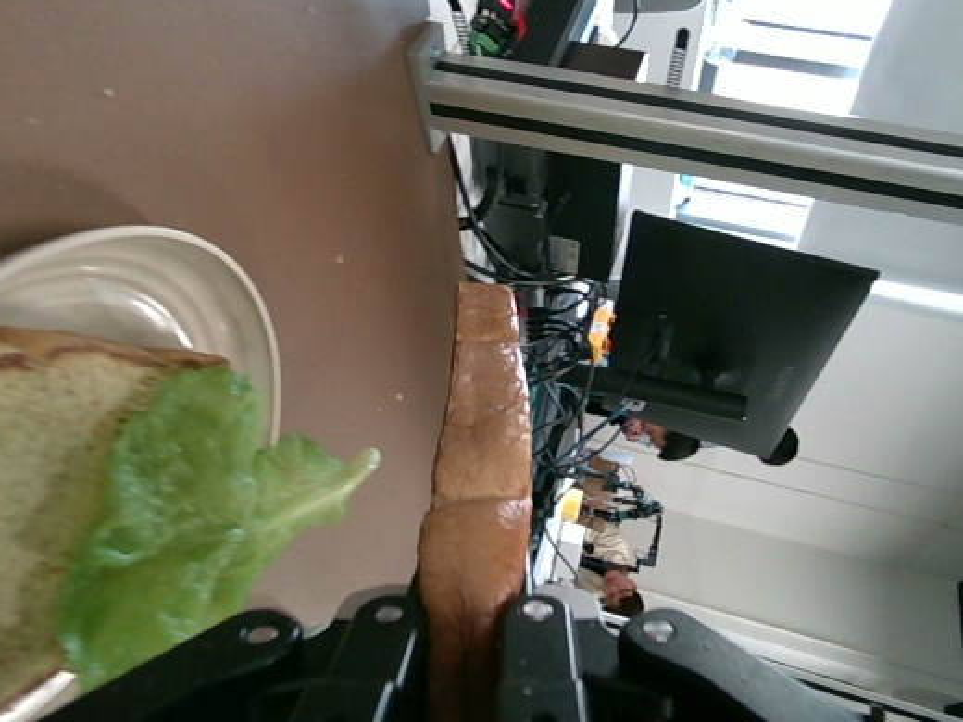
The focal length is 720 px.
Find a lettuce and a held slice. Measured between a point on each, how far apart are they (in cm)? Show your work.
Lettuce: pixel (184, 510), depth ~ 24.4 cm
Held slice: pixel (484, 445), depth ~ 13.4 cm
Gap across the image ~ 11.9 cm
Depth gap = 24.4 - 13.4 = 11.0 cm
Distance = sqrt(gap across the image**2 + depth gap**2) = sqrt(11.9**2 + 11.0**2) = 16.2 cm
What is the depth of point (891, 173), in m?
0.41
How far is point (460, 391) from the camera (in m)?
0.15
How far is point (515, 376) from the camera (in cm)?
15.2
